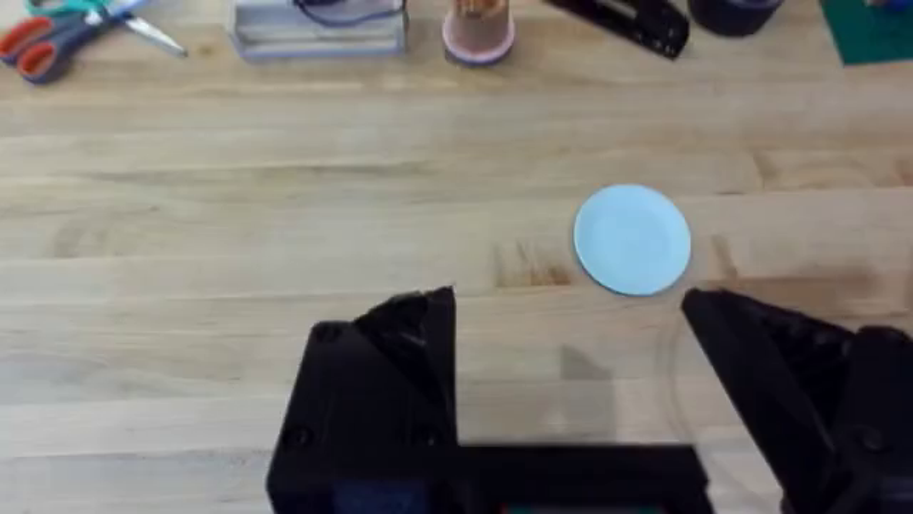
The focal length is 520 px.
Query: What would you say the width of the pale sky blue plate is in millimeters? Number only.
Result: 116
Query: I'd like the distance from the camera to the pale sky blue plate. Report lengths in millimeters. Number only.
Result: 515
